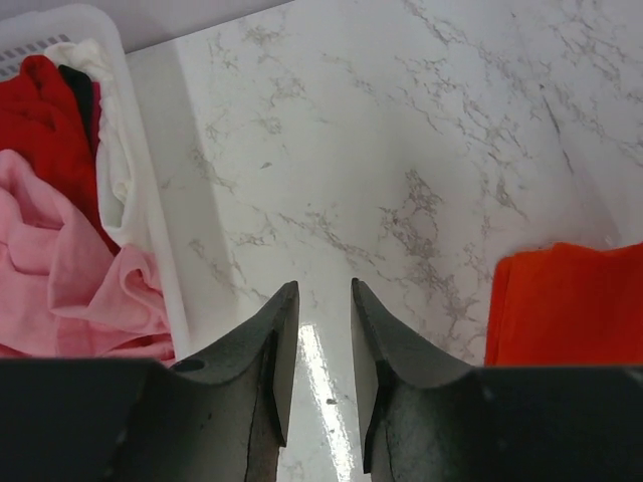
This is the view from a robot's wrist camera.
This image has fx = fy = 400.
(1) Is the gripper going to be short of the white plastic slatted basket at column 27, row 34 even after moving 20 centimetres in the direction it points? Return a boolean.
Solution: True
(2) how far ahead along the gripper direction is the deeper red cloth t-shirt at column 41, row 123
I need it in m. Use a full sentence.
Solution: The deeper red cloth t-shirt at column 41, row 123 lies ahead of the gripper tips, along the gripper axis, by 0.19 metres.
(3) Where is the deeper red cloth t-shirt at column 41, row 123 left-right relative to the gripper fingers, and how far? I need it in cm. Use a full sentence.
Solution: To line the gripper up with the deeper red cloth t-shirt at column 41, row 123, it needs to move 22 centimetres to the left.
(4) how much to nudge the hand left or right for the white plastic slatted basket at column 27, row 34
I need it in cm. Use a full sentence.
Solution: To be in line with the white plastic slatted basket at column 27, row 34, the fingertips should slide 26 centimetres to the left.
